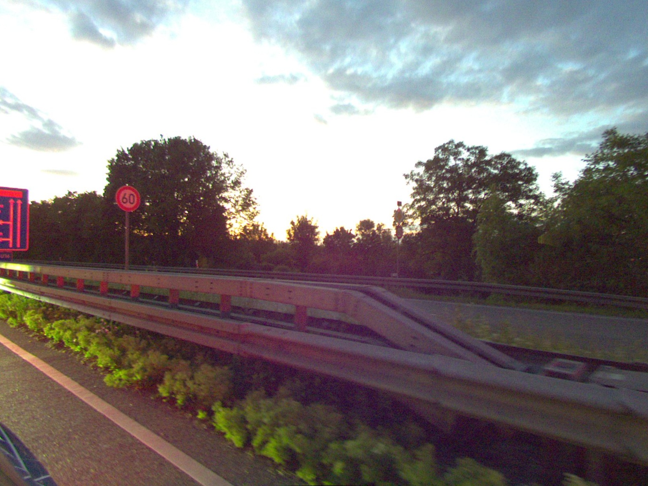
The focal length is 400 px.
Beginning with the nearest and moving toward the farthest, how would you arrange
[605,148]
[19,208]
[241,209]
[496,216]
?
[605,148] < [496,216] < [19,208] < [241,209]

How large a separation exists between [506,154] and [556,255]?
1835 cm

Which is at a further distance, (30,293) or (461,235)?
(461,235)

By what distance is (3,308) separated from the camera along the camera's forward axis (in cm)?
920

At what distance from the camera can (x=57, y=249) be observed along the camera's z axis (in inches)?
2339

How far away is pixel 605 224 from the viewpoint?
52.3ft

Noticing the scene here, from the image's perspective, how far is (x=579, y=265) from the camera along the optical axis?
15596mm

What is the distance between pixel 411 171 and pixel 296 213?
42.2 feet

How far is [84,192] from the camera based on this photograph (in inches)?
2058

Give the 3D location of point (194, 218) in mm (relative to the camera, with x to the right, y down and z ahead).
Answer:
(-10054, -1873, 31617)

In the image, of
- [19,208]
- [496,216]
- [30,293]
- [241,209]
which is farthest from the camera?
[241,209]

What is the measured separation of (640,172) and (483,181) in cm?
1762

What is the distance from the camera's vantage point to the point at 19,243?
21915mm

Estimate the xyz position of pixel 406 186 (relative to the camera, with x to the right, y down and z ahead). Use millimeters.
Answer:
(7083, -4703, 34527)

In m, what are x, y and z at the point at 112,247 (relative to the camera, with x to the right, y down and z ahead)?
(-23.16, 0.49, 44.62)

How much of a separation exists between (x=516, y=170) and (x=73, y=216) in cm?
4932

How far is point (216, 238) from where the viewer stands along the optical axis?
35500 mm

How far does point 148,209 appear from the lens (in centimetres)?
3159

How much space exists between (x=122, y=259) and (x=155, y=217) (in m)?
14.6

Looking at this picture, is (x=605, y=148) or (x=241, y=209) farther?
(x=241, y=209)

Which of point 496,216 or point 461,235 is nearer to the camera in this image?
point 496,216

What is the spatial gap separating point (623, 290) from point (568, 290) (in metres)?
1.69

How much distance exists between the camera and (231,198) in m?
33.4
